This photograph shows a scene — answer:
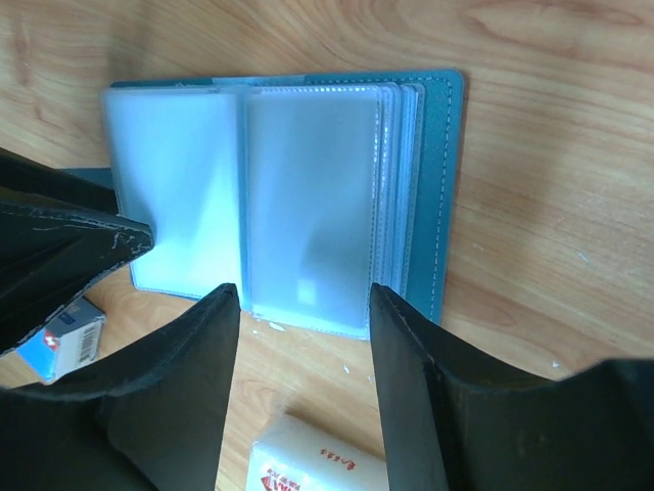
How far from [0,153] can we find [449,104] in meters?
0.17

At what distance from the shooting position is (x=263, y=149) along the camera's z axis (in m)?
0.17

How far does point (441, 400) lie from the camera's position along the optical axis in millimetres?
69

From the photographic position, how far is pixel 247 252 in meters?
0.19

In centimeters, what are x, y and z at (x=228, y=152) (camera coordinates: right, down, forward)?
(-4.1, -3.8, 17.9)

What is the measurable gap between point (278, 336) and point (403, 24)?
14.1cm

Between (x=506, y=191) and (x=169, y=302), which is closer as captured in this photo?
(x=506, y=191)

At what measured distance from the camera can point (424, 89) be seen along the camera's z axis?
0.489ft

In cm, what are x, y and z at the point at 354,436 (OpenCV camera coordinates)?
(1.2, 8.8, 20.4)

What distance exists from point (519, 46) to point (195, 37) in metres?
0.13

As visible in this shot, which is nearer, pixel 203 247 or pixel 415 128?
pixel 415 128

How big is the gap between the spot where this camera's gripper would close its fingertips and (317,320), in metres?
0.04

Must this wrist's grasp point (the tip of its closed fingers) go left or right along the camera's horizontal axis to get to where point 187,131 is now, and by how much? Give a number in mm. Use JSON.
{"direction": "left", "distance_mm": 45}

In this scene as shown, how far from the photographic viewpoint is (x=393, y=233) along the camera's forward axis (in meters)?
0.16

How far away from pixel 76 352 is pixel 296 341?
144 mm

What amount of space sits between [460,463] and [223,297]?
0.08 m

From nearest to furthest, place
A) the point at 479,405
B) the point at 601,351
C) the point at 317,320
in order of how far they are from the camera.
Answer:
1. the point at 479,405
2. the point at 601,351
3. the point at 317,320

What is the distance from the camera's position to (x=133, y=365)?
79 mm

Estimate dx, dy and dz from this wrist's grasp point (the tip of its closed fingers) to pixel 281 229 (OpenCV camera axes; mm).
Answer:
(-4, -24, 28)

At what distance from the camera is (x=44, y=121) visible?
0.791 feet

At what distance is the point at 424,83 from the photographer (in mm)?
150

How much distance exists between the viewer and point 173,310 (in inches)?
9.25

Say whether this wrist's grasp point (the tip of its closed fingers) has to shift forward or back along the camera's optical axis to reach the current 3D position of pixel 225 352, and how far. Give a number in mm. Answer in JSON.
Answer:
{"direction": "back", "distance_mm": 23}

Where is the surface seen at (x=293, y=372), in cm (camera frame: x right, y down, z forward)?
(-1.6, 6.1, 21.0)

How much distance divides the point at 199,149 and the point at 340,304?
88 mm

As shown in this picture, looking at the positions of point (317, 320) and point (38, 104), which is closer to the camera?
point (317, 320)

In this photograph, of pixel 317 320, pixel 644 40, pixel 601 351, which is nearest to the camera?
pixel 644 40
